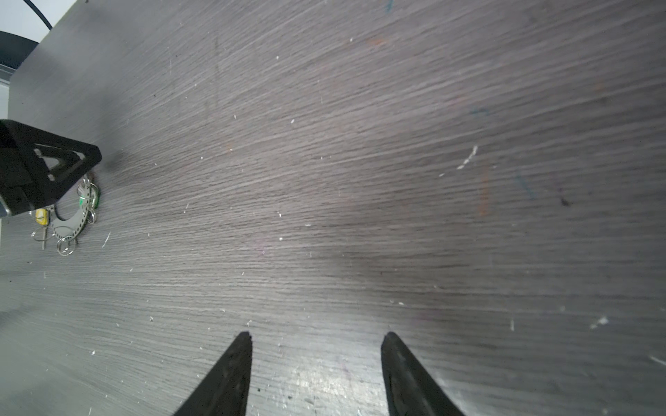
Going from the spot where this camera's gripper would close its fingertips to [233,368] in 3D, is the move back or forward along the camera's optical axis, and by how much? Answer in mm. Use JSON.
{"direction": "back", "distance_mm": 26}

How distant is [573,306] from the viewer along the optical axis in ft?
0.288

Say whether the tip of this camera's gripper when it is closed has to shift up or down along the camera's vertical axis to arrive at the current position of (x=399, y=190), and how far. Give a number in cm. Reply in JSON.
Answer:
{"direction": "up", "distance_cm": 6.0}

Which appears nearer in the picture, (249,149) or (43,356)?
(249,149)

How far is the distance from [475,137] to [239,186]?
14.5 cm

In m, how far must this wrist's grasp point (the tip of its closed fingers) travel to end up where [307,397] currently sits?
0.066

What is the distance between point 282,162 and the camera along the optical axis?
15.4 cm

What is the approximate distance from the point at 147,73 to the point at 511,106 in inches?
12.11

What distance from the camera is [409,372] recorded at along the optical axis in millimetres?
67

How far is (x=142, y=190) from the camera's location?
0.230 meters

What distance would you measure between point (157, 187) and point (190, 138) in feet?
0.192

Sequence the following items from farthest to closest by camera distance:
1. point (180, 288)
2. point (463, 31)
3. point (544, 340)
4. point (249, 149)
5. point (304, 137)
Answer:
point (180, 288)
point (249, 149)
point (304, 137)
point (463, 31)
point (544, 340)

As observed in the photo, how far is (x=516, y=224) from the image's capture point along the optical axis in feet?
0.318

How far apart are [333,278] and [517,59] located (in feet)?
0.424

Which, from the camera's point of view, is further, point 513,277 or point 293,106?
point 293,106

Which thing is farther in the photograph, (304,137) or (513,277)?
(304,137)

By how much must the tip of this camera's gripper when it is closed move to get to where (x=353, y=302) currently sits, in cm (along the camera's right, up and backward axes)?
(2.0, 0.3, -3.2)

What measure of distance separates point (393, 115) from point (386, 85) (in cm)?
1.7

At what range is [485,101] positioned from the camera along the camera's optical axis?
105 millimetres

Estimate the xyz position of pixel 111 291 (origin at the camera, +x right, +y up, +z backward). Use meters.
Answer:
(-0.217, -0.079, -0.245)

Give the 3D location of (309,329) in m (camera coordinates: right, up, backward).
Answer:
(-0.004, -0.066, -0.137)

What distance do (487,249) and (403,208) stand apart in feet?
0.128

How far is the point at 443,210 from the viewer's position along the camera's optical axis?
0.360ft

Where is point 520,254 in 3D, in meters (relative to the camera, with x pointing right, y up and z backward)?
(0.084, -0.017, -0.096)

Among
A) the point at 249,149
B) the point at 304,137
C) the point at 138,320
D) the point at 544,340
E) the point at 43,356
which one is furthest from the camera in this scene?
the point at 43,356

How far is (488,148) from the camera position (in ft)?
0.338

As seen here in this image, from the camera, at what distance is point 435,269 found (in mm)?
110
